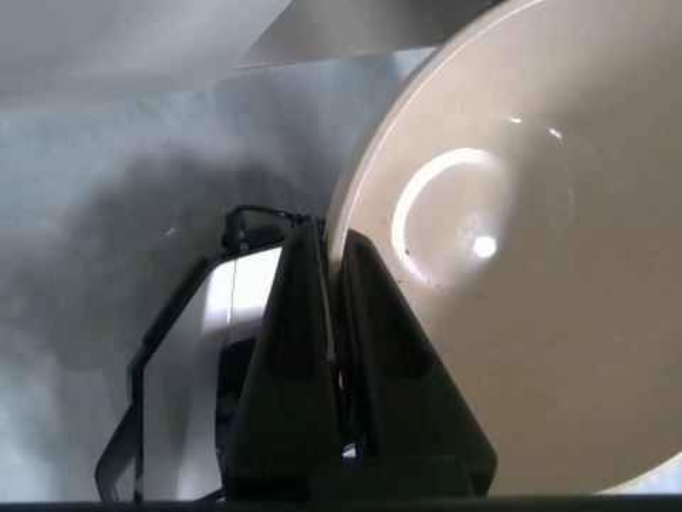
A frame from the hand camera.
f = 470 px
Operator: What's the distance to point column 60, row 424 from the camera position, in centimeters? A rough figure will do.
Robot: 66 cm.
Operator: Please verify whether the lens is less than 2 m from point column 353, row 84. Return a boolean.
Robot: True
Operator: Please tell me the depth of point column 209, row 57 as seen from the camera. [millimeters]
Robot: 448 mm.
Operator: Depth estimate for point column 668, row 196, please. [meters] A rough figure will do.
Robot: 0.19 m.
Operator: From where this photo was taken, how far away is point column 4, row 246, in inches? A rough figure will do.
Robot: 23 in.
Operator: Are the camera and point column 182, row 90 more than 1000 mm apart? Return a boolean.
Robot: False
